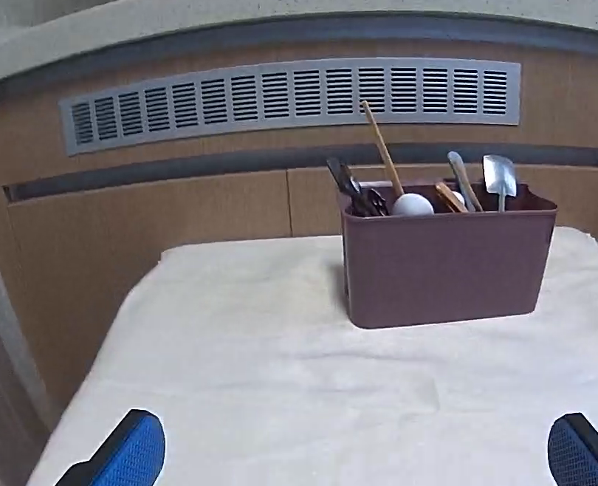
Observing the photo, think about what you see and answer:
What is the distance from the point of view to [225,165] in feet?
1.849

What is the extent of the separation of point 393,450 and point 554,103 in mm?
462

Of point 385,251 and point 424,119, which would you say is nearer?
point 385,251

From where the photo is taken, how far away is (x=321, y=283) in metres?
0.462

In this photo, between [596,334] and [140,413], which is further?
[596,334]

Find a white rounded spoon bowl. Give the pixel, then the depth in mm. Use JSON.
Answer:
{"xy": [413, 204], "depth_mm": 340}

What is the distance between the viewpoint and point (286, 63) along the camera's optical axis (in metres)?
0.500

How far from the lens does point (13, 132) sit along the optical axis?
55.1 cm

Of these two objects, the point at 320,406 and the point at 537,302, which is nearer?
the point at 320,406

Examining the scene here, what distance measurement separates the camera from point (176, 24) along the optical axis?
46.6cm

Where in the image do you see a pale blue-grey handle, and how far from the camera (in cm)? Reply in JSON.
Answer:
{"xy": [461, 179], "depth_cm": 39.7}

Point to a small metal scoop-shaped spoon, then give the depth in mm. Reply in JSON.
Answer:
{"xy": [498, 179], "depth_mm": 394}

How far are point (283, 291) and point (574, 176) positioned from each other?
1.330ft

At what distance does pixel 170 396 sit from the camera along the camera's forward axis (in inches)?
12.86

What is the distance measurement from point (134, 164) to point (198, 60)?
0.159 metres

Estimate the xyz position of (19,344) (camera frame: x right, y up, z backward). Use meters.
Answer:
(-0.493, -0.163, -0.671)

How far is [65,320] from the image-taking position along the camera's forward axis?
671 millimetres

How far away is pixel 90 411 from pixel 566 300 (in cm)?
43.9

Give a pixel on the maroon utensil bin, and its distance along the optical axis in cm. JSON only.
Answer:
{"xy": [446, 263], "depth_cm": 35.4}

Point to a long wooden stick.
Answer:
[387, 159]

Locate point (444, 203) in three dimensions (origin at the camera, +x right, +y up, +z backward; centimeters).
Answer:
(13.2, 3.7, -40.0)

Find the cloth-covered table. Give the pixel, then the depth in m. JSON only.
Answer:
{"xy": [278, 407], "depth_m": 0.307}

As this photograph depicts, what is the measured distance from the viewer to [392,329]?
0.379 meters
